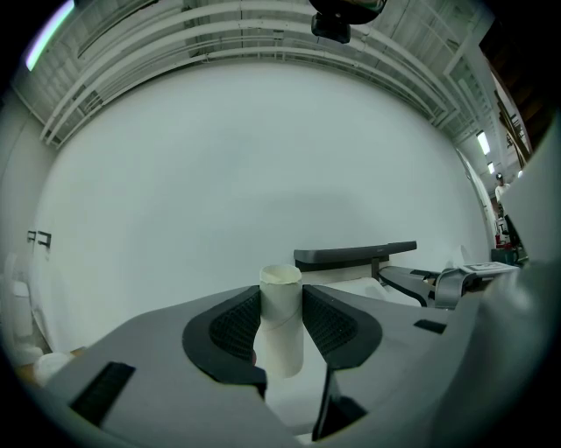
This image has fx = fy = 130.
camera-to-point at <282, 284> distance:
10 cm.
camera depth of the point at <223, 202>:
32 cm.
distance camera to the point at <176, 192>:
31 cm.
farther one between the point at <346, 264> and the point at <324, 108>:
The point at <324, 108>.
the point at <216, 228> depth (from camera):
30 cm.
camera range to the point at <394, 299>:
28 cm.
